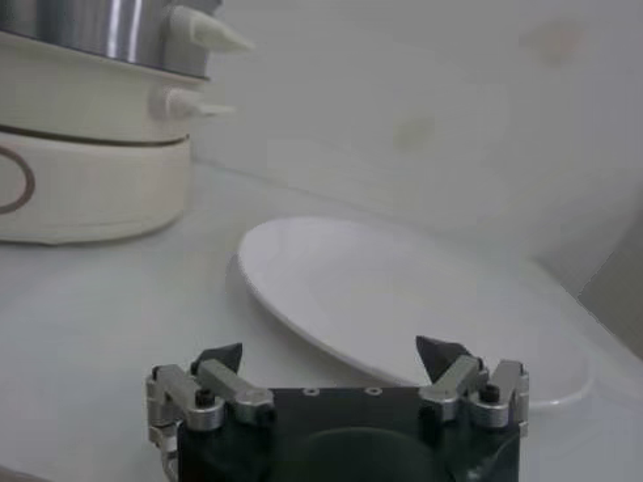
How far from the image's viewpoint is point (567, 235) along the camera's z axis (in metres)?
0.72

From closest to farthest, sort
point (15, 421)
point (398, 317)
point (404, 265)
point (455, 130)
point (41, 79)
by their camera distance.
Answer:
point (15, 421) < point (41, 79) < point (398, 317) < point (404, 265) < point (455, 130)

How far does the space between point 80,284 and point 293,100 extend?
48.5cm

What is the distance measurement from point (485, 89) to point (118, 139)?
0.55 meters

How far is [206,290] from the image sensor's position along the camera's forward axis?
0.35m

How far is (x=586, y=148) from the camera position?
681 millimetres

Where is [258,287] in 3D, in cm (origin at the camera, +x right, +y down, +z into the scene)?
(-4.5, 3.3, 30.7)

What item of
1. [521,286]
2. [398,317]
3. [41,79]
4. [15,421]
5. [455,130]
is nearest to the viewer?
[15,421]

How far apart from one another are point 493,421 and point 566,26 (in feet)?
2.25

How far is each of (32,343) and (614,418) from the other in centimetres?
40.5

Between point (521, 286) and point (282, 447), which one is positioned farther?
point (521, 286)

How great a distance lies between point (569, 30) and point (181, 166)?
594mm

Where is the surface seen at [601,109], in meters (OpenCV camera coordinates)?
(0.427, -0.200, 0.664)

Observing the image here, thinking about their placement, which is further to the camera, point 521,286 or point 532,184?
point 532,184

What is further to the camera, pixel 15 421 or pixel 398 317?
pixel 398 317

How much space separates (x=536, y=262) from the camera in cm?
71.9

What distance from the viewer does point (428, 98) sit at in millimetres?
680

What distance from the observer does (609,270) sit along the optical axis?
2.400 feet

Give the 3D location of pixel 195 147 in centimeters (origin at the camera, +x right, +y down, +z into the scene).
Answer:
(-21.4, -15.9, 73.1)

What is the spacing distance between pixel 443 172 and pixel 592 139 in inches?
9.05

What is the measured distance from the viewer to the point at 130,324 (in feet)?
0.92

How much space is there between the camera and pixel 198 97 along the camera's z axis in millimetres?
359

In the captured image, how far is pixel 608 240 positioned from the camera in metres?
0.72
